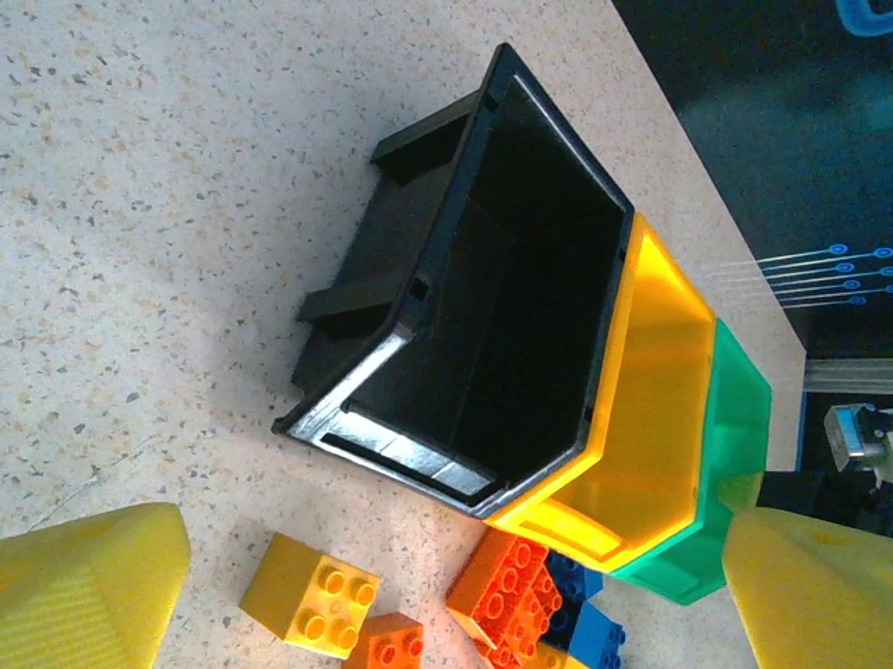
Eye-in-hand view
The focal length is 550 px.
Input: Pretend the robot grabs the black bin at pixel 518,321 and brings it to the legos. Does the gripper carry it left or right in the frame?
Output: Left.
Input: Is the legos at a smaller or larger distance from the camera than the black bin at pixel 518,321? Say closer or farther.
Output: Closer.
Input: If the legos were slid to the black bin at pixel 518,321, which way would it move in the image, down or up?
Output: Up.
